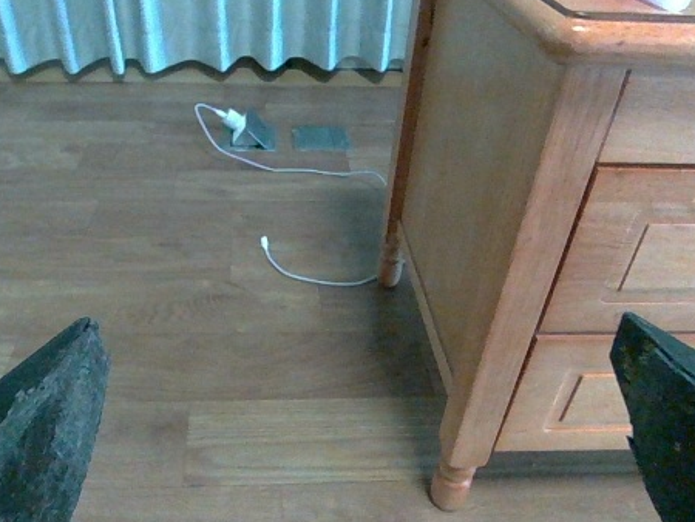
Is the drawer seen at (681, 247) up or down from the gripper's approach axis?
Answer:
down
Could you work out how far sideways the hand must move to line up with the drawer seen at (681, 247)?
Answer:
27.0 cm to the right
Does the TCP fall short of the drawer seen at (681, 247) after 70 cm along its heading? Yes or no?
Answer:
no
